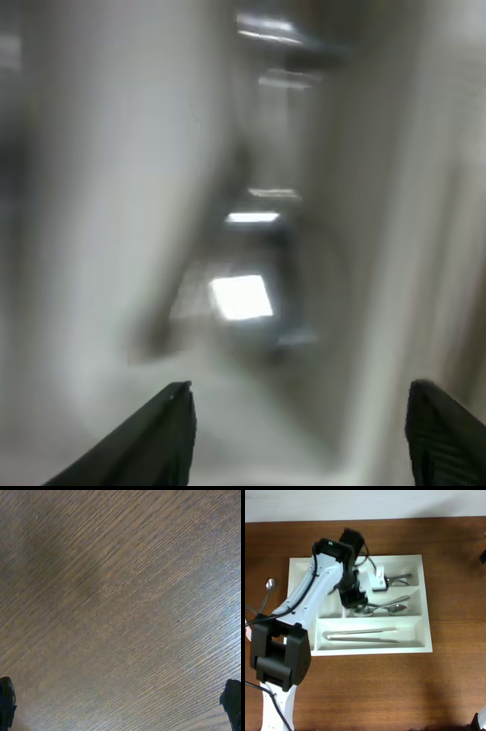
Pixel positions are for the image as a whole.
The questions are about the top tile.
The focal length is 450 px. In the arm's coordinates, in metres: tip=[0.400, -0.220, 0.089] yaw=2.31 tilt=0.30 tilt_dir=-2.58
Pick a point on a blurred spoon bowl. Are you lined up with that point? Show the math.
Blurred spoon bowl: at (241, 296)
Where the gripper would land: (290, 293)
Gap right in the image ≈ -0.020 m
Gap up in the image ≈ -0.001 m
Image right, in the arm's axes = (cos(yaw), sin(yaw)) = (cos(2.31), sin(2.31)) = (-0.674, 0.739)
Image up, in the arm's axes = (-sin(yaw), cos(yaw)) = (-0.739, -0.674)
Move = gap right × image right + gap up × image up = -0.020 × (-0.674, 0.739) + (-0.001) × (-0.739, -0.674) = (0.014, -0.014) m
Goal = tip + move = (0.400, -0.220) + (0.014, -0.014) = (0.414, -0.234) m
Distance to move = √(0.014² + (-0.014)²) = 0.01980 m
Lined up (within 0.02 m)? 0.01980 < 0.02, so yes
